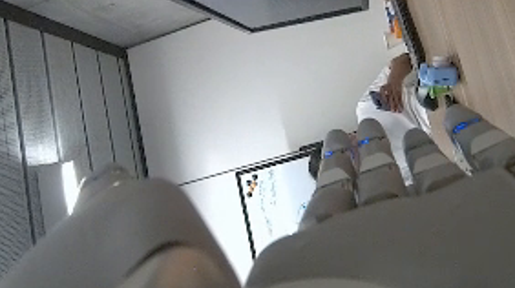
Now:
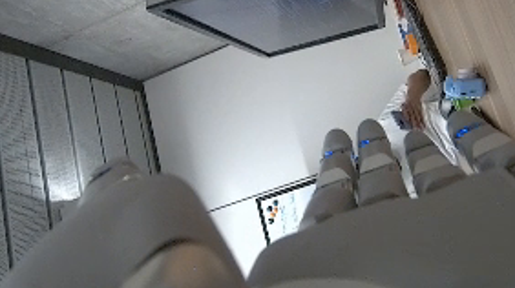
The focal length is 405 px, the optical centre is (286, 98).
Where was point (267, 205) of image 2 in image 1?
[246, 179]
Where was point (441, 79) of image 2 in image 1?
[418, 65]
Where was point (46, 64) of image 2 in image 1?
[26, 26]
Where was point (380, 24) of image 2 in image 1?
[364, 6]
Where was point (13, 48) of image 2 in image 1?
out of view
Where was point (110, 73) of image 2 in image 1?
[93, 39]
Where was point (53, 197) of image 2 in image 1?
[30, 162]
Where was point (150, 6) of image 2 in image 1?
out of view
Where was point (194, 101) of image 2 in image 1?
[178, 72]
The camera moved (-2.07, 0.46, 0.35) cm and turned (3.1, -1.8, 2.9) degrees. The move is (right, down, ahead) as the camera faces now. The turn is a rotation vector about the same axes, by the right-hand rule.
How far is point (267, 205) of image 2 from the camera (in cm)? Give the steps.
Same point in image 1: (246, 179)
Lens distortion: small, but non-square pixels can throw off triangulation
Depth ≈ 236.3 cm
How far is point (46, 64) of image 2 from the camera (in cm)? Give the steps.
Same point in image 1: (26, 26)
Lens distortion: small, but non-square pixels can throw off triangulation
Depth ≈ 199.5 cm
